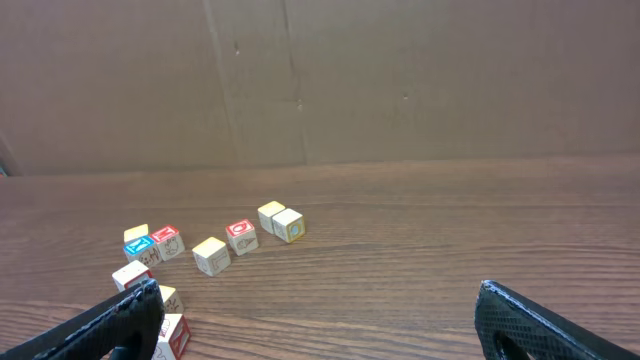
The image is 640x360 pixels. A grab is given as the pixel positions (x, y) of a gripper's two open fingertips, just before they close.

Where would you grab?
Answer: [[191, 260], [227, 272]]

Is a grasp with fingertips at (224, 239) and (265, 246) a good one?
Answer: Yes

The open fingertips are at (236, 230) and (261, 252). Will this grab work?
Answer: Yes

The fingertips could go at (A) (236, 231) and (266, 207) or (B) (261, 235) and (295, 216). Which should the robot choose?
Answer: B

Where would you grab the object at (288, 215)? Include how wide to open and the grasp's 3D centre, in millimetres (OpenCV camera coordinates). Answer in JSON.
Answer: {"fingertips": [[272, 247], [315, 222]], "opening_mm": 71, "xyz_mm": [-29, 74, 430]}

